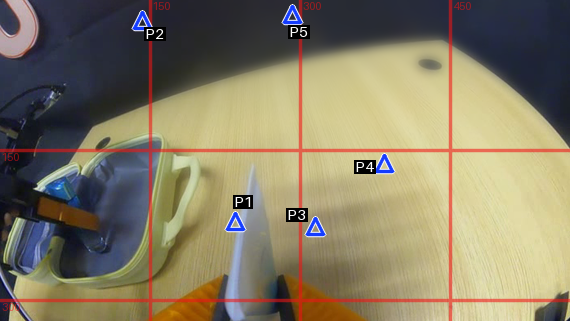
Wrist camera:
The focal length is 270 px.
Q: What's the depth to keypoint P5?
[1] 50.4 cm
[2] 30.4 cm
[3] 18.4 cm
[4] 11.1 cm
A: 1
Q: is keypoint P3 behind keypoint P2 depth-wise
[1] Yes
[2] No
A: 2
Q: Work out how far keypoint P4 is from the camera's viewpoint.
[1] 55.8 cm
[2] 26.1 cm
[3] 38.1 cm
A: 3
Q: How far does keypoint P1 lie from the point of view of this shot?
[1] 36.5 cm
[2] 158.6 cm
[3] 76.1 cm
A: 1
